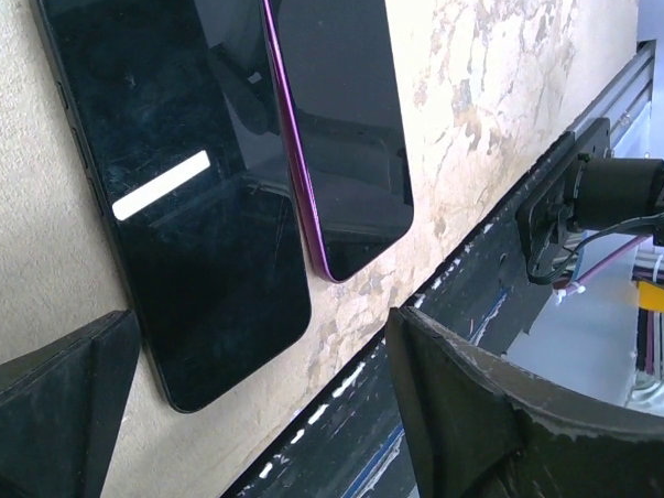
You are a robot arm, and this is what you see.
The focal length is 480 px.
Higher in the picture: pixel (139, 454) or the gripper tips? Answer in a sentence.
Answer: The gripper tips are higher in the picture.
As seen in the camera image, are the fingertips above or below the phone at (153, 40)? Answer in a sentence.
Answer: In the camera image, the fingertips are below the phone at (153, 40).
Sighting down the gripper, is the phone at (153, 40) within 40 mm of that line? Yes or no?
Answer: No
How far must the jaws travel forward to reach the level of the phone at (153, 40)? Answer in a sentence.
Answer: In the gripper's forward direction, the gap from the tips to the phone at (153, 40) measures 52 mm.
